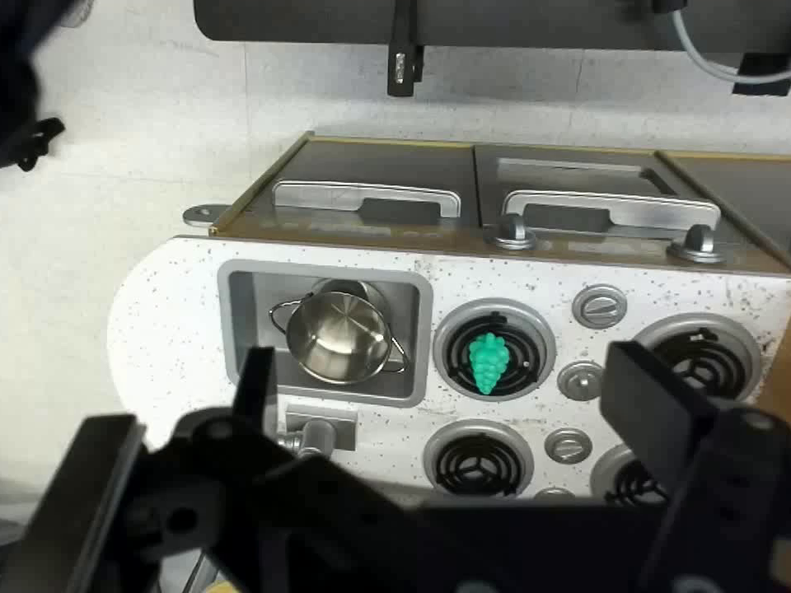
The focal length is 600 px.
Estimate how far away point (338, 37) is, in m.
0.451
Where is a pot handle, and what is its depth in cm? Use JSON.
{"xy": [288, 303], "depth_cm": 76.5}
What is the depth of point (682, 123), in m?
1.044
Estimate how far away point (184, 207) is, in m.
1.331
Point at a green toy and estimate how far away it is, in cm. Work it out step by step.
Position in the image: (489, 355)
Endpoints: (484, 334), (495, 384)
Span in pixels = √((495 − 484)² + (384 − 334)²) = 51 px
Actual span ≈ 5.8 cm
Depth = focal length × actual span / span in pixels = 600 × 5.8 / 51 = 68.2 cm
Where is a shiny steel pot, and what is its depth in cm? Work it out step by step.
Position in the image: (343, 343)
Endpoints: (317, 287), (358, 382)
Span in pixels = √((358 − 317)² + (382 − 287)²) = 103 px
Actual span ≈ 13.2 cm
Depth = focal length × actual span / span in pixels = 600 × 13.2 / 103 = 76.9 cm
